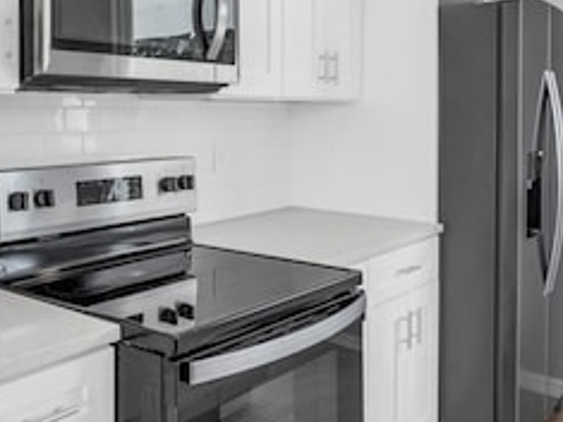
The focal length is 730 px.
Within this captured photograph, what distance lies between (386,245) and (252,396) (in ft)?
3.32

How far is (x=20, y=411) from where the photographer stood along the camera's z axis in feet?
4.12

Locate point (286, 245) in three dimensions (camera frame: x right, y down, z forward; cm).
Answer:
(0, 11, 247)

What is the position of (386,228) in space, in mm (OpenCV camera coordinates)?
(353, 54, 2856)

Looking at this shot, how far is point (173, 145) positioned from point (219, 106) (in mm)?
308

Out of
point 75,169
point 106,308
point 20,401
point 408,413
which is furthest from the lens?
point 408,413

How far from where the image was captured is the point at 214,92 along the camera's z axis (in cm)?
219

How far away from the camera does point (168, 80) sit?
6.22 feet

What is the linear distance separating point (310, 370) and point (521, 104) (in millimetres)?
1428

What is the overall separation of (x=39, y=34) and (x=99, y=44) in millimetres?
189

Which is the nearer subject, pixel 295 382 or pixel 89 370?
pixel 89 370

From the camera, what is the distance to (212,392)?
60.2 inches

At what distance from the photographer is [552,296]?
3.42m

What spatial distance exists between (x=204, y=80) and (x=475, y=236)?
1.34 m

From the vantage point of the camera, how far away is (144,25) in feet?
5.95

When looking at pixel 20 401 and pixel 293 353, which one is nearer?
pixel 20 401

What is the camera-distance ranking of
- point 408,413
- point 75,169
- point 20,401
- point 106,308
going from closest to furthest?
point 20,401 < point 106,308 < point 75,169 < point 408,413

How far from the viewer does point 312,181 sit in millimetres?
3259

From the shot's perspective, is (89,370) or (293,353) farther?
(293,353)

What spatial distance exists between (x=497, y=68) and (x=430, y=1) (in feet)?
1.17

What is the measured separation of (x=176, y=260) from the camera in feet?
7.00

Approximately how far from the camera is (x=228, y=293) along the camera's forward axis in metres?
1.80

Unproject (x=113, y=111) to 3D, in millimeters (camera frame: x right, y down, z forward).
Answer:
(-529, -312, 2259)
